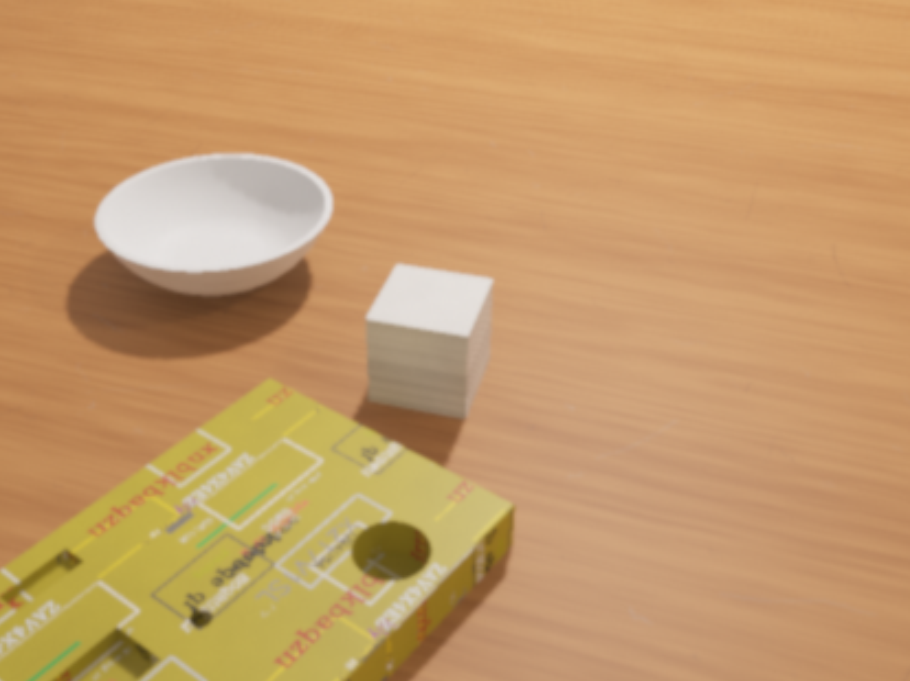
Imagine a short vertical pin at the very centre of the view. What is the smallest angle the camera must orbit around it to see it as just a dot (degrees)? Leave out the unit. 54
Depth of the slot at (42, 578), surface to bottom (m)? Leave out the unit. 0.004
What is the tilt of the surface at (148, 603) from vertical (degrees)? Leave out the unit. 90
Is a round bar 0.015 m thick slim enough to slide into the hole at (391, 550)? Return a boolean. True
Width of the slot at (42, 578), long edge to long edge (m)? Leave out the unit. 0.009
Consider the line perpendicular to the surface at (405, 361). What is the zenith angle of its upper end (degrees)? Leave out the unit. 90
